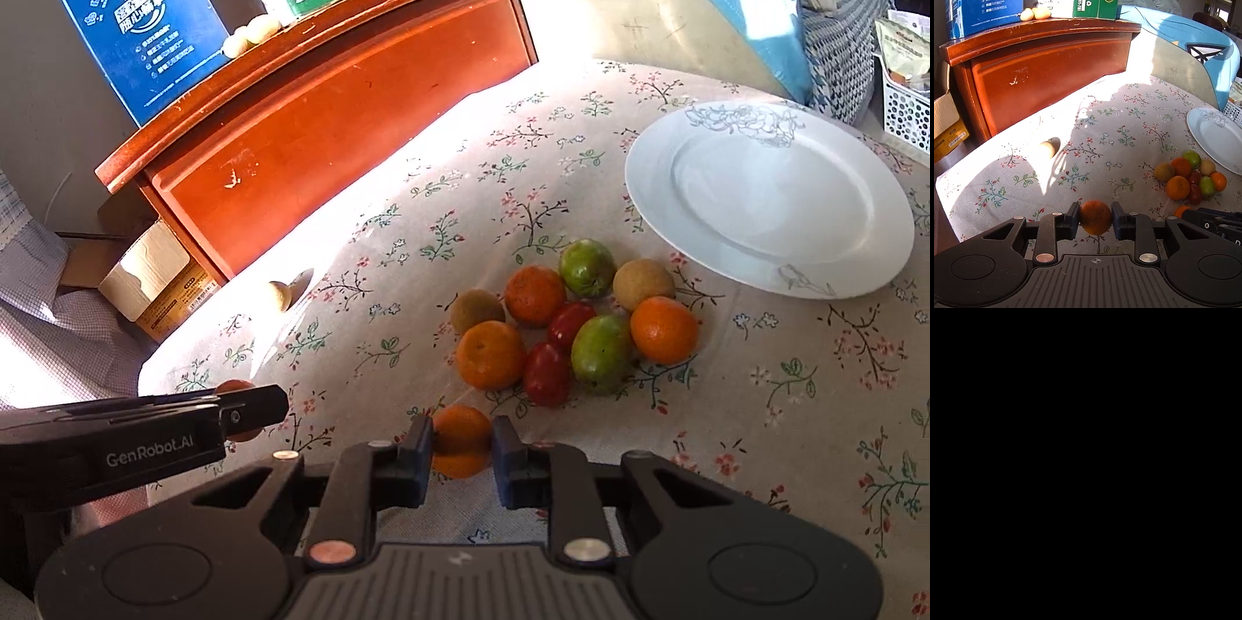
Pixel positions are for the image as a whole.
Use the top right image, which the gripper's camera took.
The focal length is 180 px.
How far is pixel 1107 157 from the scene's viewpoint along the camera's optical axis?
25.8cm

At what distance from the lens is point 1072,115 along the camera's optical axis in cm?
32.3

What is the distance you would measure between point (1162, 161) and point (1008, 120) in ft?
0.899

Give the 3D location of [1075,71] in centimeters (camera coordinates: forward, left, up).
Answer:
(35.8, 2.9, 18.0)

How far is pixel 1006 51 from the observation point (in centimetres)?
21.7

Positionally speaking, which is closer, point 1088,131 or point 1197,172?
point 1197,172

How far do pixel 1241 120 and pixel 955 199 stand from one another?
5.027ft

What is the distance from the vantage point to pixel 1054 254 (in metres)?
0.062

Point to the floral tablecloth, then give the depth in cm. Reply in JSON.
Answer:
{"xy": [1006, 189], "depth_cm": 20.8}

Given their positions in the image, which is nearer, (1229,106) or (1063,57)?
(1063,57)

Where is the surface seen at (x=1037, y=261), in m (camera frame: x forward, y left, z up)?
(0.057, 0.020, -0.041)

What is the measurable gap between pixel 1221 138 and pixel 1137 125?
201 mm

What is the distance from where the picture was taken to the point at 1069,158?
0.829 feet

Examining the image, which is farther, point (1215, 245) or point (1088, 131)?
point (1088, 131)

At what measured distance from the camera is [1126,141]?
0.286m

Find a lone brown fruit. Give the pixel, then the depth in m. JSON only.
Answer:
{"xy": [1050, 147], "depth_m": 0.239}

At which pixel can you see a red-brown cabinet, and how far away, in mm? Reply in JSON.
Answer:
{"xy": [1040, 71], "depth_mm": 290}

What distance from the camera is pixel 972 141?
396 millimetres

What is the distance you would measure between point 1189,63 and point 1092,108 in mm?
313

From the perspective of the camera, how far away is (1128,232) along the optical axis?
0.093m

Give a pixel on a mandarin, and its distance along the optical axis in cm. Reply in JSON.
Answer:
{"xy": [1095, 220], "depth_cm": 12.6}
